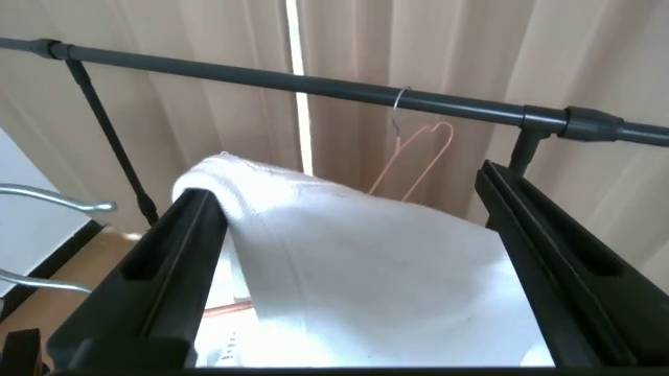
Based on this photo, what's the distance between the surface at column 61, row 271 and the surface at column 110, row 253? In meters, please. 0.20
Please tell me the depth of the surface at column 72, row 239 as seen from the camera. In meters, please. 1.59
how much further is the surface at column 110, row 253 than the surface at column 33, row 311 from the cam
In meters, please. 0.20
Would you say the surface at column 37, row 252 sits under 0.9 m away from the camera? No.
depth of the surface at column 61, row 271
In meters, please. 1.46
In terms of distance to the camera, which is greater: the surface at column 53, row 313 or the surface at column 556, row 123? surface at column 53, row 313
How far does the surface at column 72, row 239 sit from the surface at column 37, row 252? In meters, please. 0.14
Measure how far the surface at column 53, row 313 and the surface at column 556, row 123 are from each other. In meters, please. 1.75
